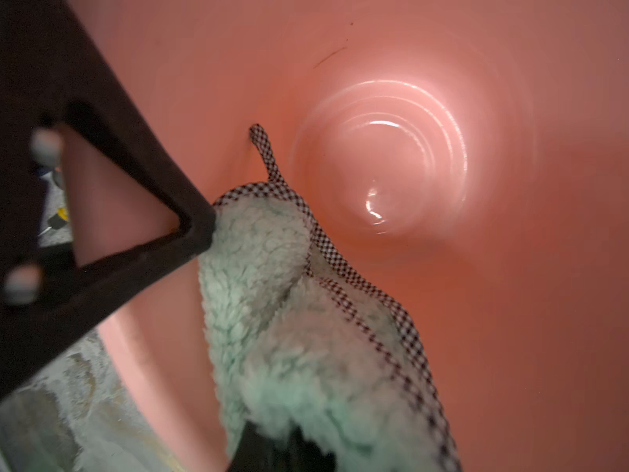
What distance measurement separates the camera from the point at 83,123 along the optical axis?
53 mm

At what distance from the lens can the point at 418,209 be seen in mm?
183

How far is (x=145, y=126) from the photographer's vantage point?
62 mm

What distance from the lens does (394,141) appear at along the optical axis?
0.587ft

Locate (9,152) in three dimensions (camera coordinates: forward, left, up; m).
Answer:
(0.039, 0.052, 0.013)

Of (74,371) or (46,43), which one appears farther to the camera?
(74,371)

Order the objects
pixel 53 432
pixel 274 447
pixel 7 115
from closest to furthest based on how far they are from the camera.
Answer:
pixel 7 115
pixel 274 447
pixel 53 432

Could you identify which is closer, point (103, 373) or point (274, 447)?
point (274, 447)

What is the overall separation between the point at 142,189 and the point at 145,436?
0.789 feet

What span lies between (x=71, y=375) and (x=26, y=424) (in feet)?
0.149

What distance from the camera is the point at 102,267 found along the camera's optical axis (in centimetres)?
5.9

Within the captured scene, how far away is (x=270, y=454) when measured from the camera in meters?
0.061

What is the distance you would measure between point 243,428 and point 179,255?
0.158 feet

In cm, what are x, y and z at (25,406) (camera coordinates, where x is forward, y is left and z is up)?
(21.0, 26.0, -14.3)

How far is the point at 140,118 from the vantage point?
6.0 cm

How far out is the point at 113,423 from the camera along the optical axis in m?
0.213

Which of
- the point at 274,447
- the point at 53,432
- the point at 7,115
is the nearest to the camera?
the point at 7,115

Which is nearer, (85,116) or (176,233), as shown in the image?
(85,116)

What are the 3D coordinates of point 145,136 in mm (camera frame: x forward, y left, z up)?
(63, 43, 24)

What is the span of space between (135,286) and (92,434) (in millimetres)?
251

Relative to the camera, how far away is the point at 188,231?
0.270ft

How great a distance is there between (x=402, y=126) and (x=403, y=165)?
0.076ft

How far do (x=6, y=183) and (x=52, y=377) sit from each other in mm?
295
